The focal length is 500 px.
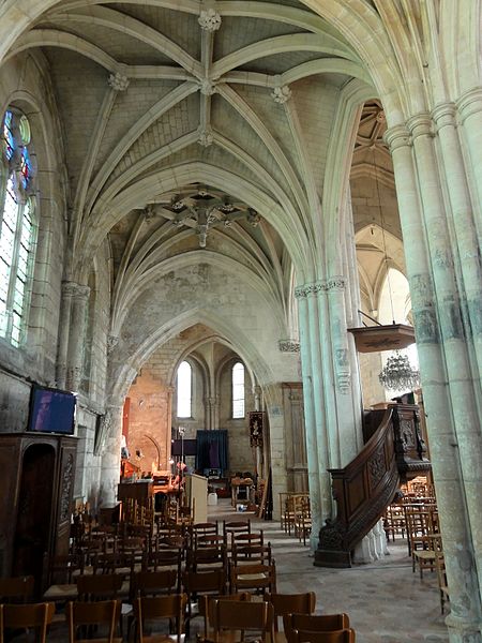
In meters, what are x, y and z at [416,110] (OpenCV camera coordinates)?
(2.24, -2.69, 6.36)

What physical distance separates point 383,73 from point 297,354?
12806 mm

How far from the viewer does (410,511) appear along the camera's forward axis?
33.3 feet

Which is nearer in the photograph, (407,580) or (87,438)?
(407,580)

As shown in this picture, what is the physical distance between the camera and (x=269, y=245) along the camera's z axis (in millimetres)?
17891

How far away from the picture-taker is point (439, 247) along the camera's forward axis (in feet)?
18.9

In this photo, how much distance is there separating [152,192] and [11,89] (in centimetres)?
518

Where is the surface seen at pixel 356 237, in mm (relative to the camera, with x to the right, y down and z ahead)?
(3921, -2863, 16938)

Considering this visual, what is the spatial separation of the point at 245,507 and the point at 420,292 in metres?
17.5

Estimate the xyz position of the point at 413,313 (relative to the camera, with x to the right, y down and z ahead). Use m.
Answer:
(2.04, -0.09, 5.87)

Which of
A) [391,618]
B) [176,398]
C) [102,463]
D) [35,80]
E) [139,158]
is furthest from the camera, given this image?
[176,398]

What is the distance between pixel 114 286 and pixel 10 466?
12.4 metres

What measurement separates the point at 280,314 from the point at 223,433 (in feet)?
42.5

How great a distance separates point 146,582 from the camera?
4645mm

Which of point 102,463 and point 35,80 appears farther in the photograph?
point 102,463

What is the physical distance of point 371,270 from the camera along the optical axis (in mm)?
19812

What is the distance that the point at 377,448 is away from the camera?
9.28 meters

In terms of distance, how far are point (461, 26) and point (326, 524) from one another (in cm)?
852

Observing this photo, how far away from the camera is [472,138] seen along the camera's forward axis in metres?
5.74

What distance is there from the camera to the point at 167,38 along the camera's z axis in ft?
32.8

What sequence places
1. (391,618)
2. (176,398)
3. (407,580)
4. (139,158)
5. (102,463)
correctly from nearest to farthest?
1. (391,618)
2. (407,580)
3. (139,158)
4. (102,463)
5. (176,398)

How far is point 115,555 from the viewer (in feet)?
18.7

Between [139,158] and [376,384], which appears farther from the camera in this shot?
[376,384]
